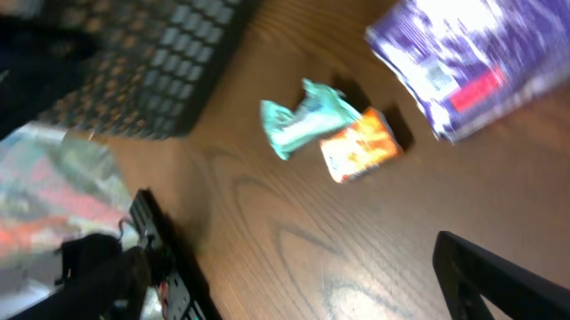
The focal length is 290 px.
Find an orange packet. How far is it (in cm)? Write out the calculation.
Position in the image: (362, 146)
Endpoints: (326, 161), (389, 128)
Apparent size = sqrt((389 - 326)^2 + (161 - 128)^2) = 71 px
Real size: about 7.2 cm
Depth = focal length * real size / apparent size = 290 * 7.2 / 71 = 29.4 cm
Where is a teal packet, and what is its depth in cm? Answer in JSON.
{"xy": [325, 114], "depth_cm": 32.0}
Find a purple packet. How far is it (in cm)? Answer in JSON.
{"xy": [476, 52], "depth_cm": 21.2}
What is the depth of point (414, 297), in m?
0.260
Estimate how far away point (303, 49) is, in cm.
41.4
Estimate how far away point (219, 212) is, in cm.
46.2
